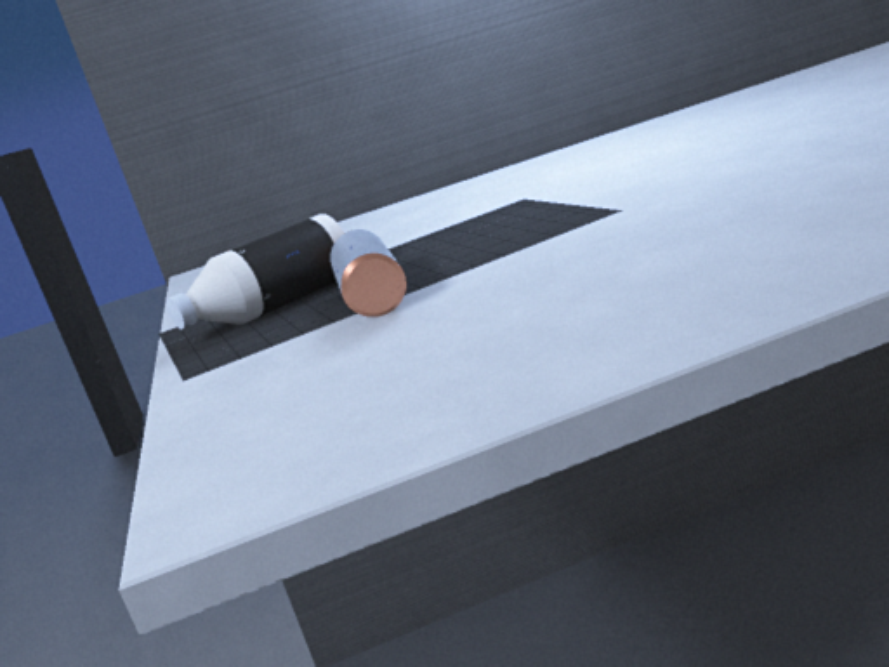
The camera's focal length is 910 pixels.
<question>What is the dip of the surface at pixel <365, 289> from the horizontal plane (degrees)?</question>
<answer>~90°.</answer>
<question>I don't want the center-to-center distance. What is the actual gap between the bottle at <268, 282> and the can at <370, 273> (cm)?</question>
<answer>~1.3 cm.</answer>
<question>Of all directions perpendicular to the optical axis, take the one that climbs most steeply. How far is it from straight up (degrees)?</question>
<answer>~18°.</answer>
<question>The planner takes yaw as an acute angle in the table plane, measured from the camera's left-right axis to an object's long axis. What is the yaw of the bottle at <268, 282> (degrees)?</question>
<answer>~40°.</answer>
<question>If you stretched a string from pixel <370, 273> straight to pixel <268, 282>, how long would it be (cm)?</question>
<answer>~14.3 cm.</answer>
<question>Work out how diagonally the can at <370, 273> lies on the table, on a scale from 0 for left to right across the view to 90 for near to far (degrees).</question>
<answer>~79°.</answer>
